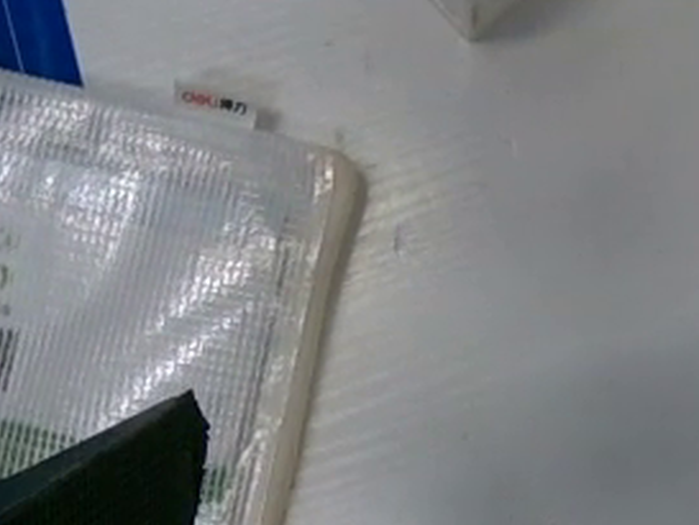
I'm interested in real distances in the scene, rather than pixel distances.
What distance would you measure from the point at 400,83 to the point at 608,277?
0.096 metres

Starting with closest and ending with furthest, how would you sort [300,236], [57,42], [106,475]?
[106,475], [300,236], [57,42]

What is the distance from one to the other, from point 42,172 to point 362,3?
0.116m

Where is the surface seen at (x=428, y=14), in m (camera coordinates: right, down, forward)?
(0.027, -0.084, 0.343)

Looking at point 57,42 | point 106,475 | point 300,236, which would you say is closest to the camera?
point 106,475

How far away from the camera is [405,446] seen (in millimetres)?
337

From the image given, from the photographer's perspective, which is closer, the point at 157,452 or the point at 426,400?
the point at 157,452

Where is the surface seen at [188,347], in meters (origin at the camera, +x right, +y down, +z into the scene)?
(-0.050, 0.027, 0.332)

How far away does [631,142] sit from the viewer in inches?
13.11

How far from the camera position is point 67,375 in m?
0.337

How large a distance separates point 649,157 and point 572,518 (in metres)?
0.126

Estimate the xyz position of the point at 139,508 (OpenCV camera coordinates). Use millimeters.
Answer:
(-26, 31, 130)

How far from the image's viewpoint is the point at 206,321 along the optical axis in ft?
1.086

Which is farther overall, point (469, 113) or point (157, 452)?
point (469, 113)

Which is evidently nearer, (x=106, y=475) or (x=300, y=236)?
(x=106, y=475)

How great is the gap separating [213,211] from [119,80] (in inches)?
2.37

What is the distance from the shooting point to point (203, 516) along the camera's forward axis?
0.333m

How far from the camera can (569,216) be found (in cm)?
33.4

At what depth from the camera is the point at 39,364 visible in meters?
0.338

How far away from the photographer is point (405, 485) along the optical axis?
0.337 metres

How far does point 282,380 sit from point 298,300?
2.7cm

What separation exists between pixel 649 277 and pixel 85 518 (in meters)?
0.252

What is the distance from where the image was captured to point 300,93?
34.6 cm
